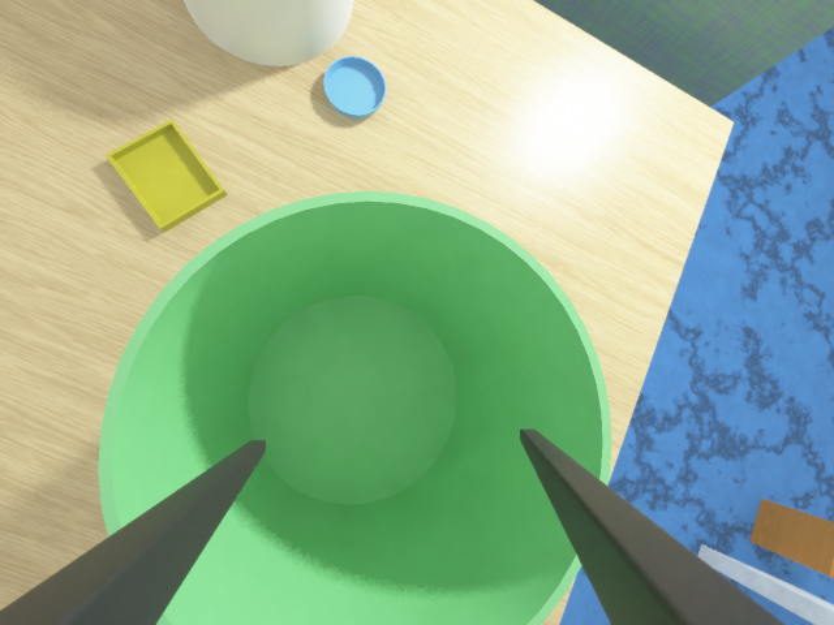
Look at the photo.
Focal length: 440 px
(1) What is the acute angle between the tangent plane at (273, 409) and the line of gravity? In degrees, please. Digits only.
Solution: 90
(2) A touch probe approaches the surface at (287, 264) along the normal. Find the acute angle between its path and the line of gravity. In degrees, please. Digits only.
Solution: 86
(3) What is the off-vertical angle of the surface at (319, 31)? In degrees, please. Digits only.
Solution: 3
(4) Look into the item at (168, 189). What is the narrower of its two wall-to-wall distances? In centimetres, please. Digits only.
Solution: 5.4
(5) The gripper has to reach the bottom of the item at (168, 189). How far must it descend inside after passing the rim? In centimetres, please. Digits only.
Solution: 0.8
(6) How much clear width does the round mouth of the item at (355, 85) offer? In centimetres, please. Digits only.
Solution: 5.3
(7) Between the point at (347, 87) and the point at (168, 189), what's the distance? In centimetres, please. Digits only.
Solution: 18.1
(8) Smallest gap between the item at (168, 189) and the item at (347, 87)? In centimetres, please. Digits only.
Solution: 12.1
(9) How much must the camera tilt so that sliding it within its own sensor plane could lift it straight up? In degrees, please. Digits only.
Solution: 78
